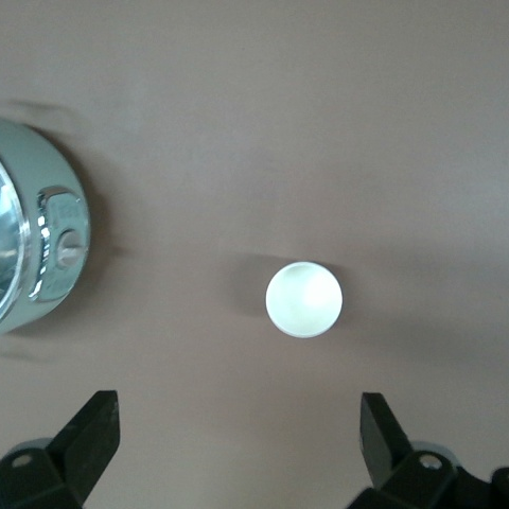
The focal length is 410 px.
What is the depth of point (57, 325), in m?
0.525
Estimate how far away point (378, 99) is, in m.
0.463
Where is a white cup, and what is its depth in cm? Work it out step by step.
Pixel: (302, 292)
Opposite edges: (304, 261), (304, 337)
Apparent size = 337 − 261 = 76 px
Real size ≈ 7.9 cm
Distance = focal length × real size ÷ apparent size = 410 × 7.9 ÷ 76 = 42.6 cm
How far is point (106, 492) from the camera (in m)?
0.555
